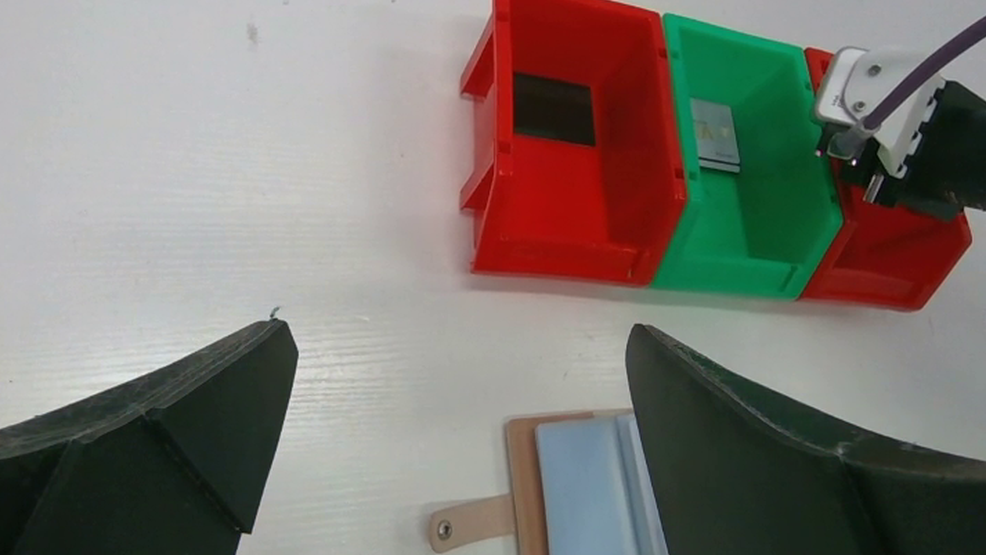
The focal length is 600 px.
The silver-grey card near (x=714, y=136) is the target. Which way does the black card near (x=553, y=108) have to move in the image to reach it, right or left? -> Right.
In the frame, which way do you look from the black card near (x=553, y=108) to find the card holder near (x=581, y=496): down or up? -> Down.
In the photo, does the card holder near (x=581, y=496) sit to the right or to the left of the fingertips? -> Right.
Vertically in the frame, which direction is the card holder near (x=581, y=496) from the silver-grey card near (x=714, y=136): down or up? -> Down.
